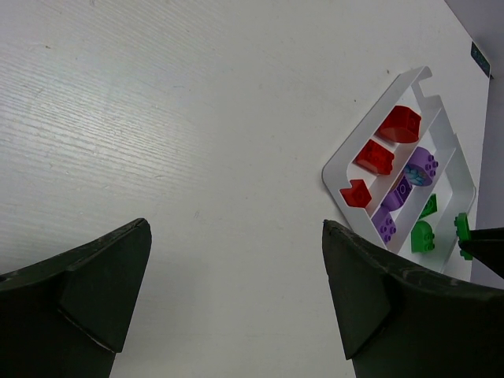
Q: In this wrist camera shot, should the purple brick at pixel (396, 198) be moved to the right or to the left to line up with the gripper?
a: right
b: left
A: b: left
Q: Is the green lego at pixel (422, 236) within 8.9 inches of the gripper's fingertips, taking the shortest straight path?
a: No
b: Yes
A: a: No
